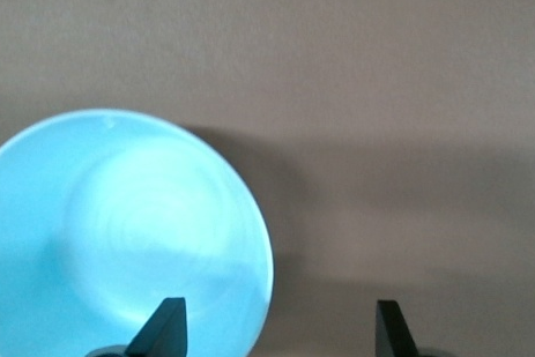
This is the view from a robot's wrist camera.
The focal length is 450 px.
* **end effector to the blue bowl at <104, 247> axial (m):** 0.041
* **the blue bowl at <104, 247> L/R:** left
